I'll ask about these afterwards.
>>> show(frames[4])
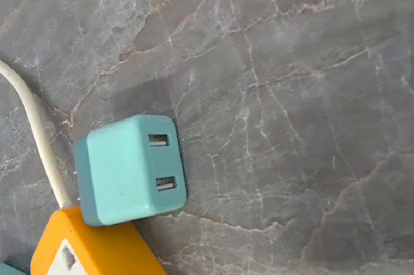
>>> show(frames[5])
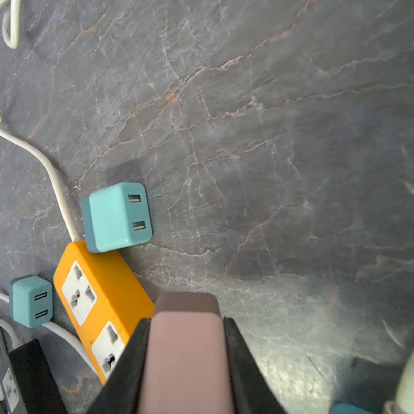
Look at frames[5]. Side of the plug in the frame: left.
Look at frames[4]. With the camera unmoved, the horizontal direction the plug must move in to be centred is right.
